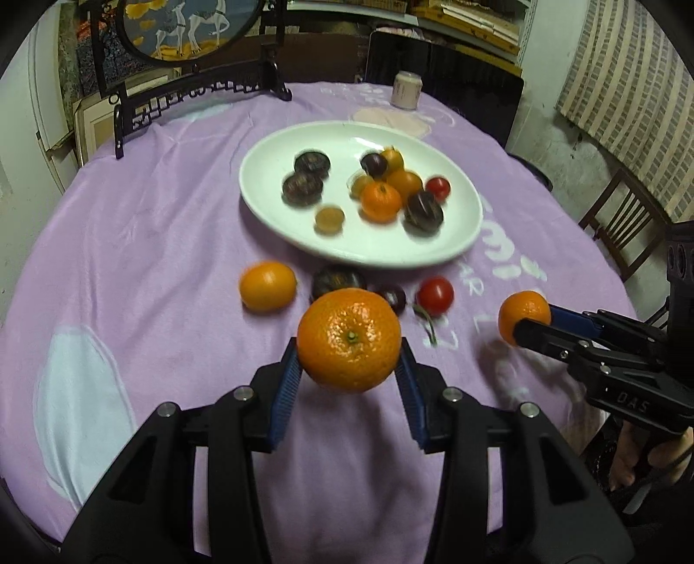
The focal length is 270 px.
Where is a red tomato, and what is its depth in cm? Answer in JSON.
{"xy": [434, 294], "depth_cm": 18.7}
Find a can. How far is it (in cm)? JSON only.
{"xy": [406, 88], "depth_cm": 48.2}
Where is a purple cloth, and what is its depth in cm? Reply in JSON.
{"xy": [144, 244], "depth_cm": 20.2}
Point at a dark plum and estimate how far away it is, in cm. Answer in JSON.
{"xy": [338, 280], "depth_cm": 18.6}
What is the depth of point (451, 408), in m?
0.07
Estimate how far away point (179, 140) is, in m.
0.34
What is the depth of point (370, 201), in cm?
23.4
